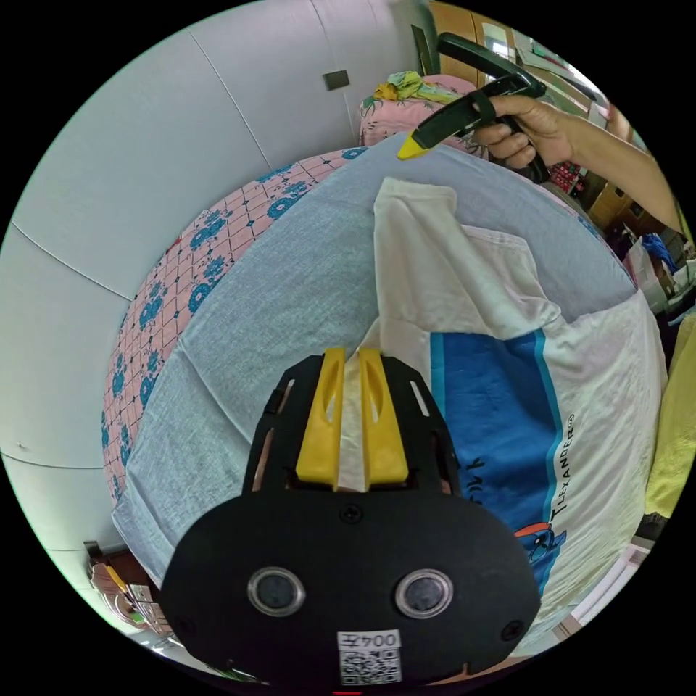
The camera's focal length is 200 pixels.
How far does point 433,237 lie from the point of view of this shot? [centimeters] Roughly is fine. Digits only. 23
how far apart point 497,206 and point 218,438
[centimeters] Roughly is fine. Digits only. 59
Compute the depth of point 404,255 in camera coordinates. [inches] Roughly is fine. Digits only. 9
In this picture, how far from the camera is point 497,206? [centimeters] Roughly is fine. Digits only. 25
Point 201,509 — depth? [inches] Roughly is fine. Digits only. 9
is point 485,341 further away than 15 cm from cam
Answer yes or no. yes
